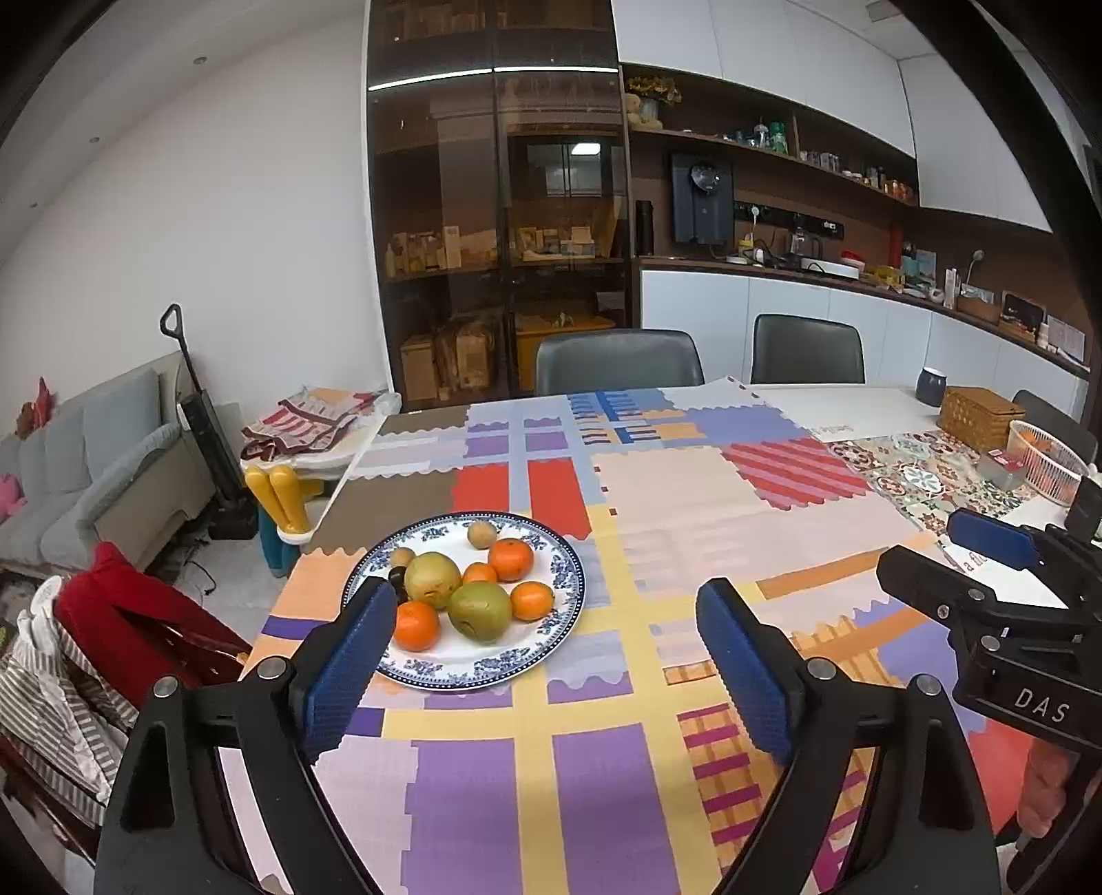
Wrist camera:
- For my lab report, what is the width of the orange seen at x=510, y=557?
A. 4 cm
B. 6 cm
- A
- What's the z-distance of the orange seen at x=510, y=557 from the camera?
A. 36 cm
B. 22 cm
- A
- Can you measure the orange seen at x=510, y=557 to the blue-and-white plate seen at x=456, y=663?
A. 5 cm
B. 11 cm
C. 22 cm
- B
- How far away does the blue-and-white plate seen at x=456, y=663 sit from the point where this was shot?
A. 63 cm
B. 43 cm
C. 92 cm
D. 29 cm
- D
